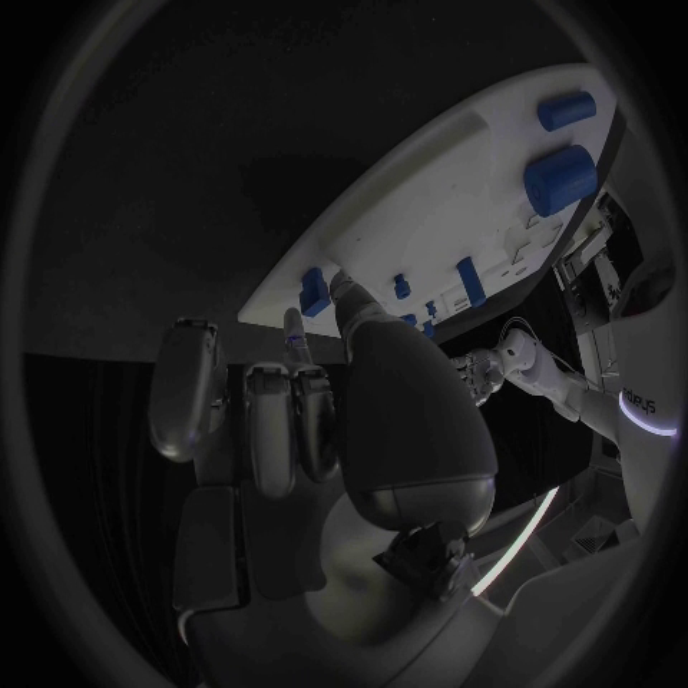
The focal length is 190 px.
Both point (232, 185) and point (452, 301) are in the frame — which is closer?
point (232, 185)

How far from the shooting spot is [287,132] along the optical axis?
0.07 m

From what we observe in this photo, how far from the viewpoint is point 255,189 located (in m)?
0.09

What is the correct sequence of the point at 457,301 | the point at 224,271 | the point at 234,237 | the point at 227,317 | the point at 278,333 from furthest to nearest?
the point at 457,301, the point at 278,333, the point at 227,317, the point at 224,271, the point at 234,237

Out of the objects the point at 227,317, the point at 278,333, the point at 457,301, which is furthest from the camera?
the point at 457,301

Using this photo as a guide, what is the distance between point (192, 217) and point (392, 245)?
0.13 meters

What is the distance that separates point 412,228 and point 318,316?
0.448 ft

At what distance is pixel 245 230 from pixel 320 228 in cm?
4.9

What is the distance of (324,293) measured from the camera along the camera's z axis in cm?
14.3

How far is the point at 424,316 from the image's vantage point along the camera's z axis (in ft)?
1.10

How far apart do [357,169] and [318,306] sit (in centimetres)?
8.2

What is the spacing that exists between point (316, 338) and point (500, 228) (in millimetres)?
270

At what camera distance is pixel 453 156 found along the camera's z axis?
0.07 metres

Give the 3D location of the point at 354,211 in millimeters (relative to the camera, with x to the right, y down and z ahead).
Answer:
(9, -61, 102)

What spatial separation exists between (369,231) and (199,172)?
0.10 metres

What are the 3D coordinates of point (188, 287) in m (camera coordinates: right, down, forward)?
(-0.125, -0.037, 0.129)

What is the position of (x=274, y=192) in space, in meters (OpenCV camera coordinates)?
(-0.037, -0.068, 0.094)

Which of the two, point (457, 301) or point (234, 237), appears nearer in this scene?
point (234, 237)

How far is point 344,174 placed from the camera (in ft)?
0.31

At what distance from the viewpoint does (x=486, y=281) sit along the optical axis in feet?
0.79

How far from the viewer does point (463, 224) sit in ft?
0.39

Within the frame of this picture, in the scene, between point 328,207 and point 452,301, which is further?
point 452,301

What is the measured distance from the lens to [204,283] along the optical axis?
0.436 ft
